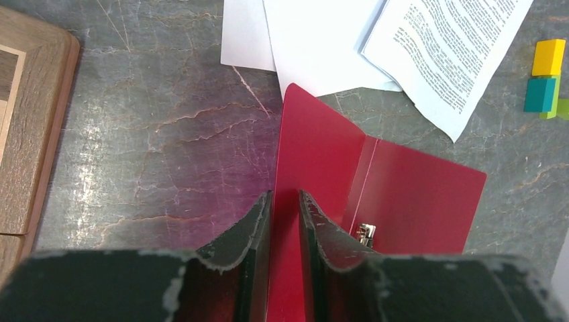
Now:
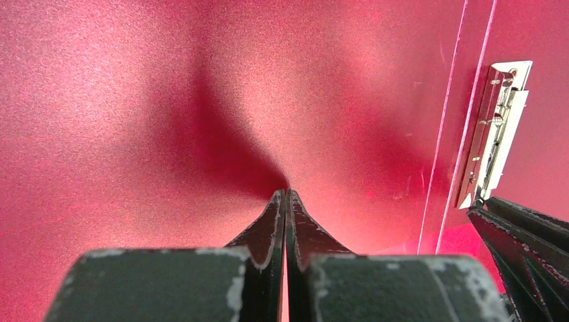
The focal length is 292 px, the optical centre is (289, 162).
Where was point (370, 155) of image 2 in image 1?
hidden
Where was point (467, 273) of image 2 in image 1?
on the gripper
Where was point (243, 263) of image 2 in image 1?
on the gripper
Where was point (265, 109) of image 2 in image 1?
hidden
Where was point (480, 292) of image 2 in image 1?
on the gripper
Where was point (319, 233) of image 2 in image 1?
on the gripper
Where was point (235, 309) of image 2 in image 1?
on the gripper
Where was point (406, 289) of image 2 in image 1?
on the gripper
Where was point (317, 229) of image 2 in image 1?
on the gripper
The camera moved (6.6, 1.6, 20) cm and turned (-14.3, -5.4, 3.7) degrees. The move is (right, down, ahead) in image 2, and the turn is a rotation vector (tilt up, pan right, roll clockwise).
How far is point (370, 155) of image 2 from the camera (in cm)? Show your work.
In image 1: hidden, so can't triangulate
Depth ≈ 16.3 cm
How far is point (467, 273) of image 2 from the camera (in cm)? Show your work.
In image 1: it moves with the camera, so can't triangulate
Depth ≈ 3.2 cm
